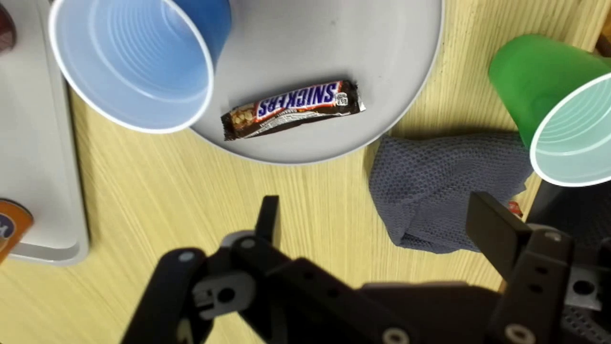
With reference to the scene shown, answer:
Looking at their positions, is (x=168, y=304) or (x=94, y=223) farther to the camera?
(x=94, y=223)

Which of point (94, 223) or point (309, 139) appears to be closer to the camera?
point (309, 139)

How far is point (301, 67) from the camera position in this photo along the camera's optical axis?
324 mm

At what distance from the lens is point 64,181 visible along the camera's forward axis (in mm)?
414

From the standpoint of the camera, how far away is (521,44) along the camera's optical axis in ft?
0.969

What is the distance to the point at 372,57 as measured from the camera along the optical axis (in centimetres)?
31.8

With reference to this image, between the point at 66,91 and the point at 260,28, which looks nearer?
the point at 260,28

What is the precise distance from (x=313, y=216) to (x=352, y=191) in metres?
0.064

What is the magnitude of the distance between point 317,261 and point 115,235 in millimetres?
283

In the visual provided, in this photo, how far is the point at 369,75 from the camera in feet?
1.079

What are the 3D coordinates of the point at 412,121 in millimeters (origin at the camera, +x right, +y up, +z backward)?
(108, 48, -363)

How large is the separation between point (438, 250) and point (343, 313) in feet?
1.388

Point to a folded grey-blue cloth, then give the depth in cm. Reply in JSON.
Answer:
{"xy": [439, 191], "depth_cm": 36.9}

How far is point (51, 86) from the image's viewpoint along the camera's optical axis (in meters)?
0.337

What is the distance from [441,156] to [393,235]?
0.413 ft

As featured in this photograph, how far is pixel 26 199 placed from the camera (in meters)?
0.434

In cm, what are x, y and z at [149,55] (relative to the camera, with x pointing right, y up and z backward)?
(-12.2, 8.7, -26.8)

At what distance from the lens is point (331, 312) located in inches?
3.03
